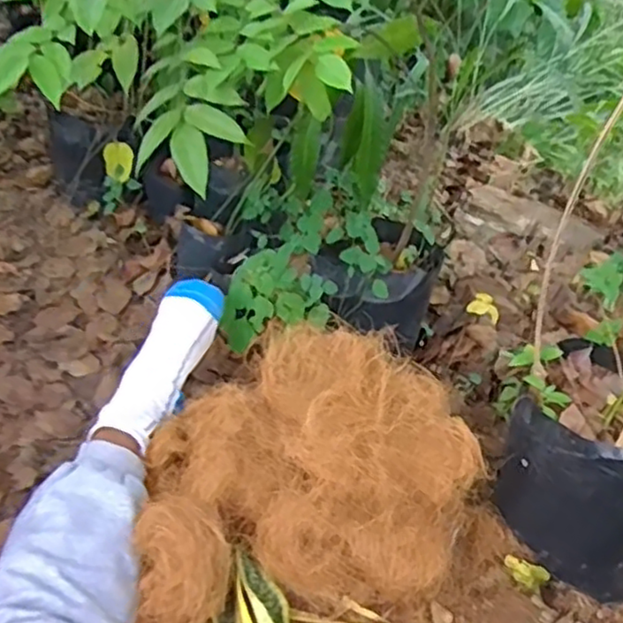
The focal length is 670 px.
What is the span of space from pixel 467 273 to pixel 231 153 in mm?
509

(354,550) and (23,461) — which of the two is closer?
(354,550)

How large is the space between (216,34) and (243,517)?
0.513m

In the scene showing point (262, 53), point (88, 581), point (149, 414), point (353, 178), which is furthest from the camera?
point (353, 178)

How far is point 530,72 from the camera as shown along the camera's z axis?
2.232m

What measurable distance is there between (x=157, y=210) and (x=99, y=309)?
1.085 ft

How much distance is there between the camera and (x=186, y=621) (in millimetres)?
664

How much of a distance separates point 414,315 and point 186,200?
55.6 cm

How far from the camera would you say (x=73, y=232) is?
1337mm

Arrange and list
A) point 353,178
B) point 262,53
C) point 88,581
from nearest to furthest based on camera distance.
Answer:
point 88,581 < point 262,53 < point 353,178

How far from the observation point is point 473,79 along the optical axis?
6.797 ft

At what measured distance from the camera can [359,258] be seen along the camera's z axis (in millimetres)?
956

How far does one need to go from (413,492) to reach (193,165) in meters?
0.416

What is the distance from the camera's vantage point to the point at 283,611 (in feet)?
2.288

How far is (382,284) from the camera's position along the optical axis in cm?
96.0

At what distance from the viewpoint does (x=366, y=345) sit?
76.0cm

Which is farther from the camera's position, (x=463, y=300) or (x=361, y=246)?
(x=463, y=300)

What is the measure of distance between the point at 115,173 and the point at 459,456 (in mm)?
762

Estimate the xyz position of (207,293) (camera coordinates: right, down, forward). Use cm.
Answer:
(-14.1, -2.2, 91.5)

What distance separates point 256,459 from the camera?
30.60 inches

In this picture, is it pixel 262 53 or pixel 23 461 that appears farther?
pixel 23 461

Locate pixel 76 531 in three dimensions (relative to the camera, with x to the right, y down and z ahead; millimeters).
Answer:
(-246, 230, 684)

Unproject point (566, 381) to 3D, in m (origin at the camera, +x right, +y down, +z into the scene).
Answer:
(0.315, 0.087, 0.832)
